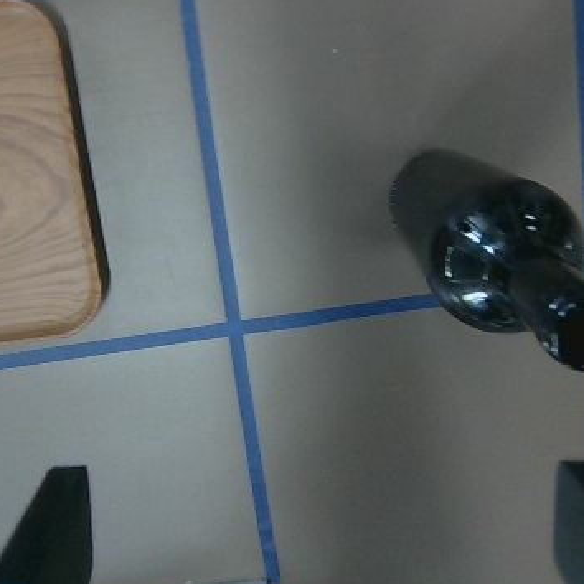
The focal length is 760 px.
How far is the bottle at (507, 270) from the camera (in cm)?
34.8
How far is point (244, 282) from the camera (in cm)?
51.5
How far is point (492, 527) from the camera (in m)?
0.546
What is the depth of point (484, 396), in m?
0.527
